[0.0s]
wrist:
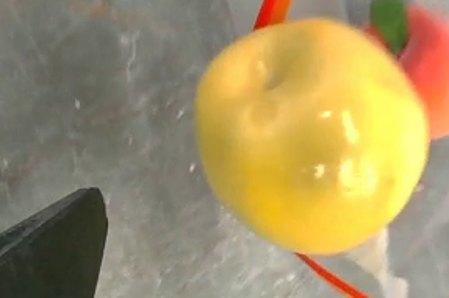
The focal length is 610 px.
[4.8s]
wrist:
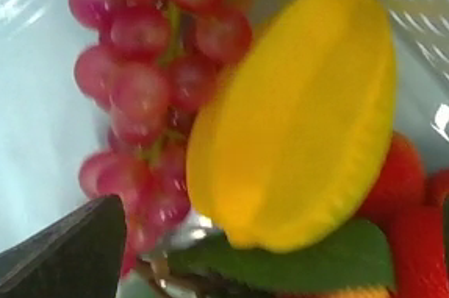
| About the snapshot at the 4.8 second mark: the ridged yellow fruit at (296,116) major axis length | 9 centimetres. |
